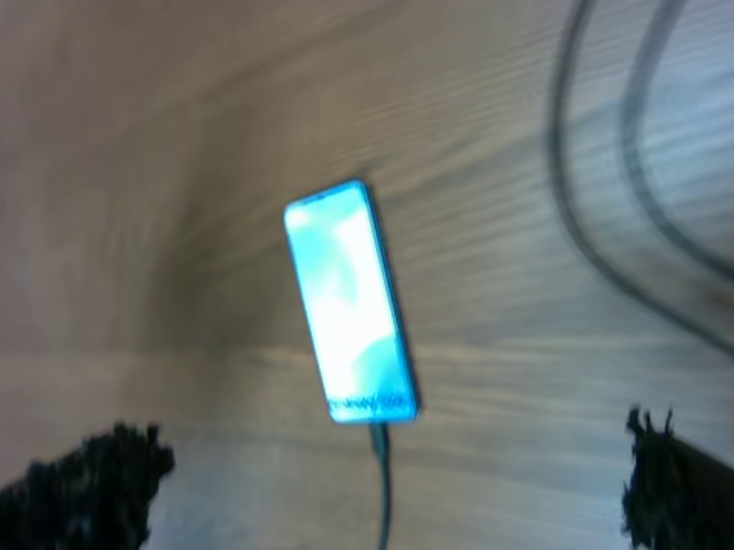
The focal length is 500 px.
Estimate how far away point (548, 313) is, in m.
0.275
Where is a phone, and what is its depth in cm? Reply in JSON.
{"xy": [331, 219], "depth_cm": 33.3}
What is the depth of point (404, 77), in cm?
30.2
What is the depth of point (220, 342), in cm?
42.1
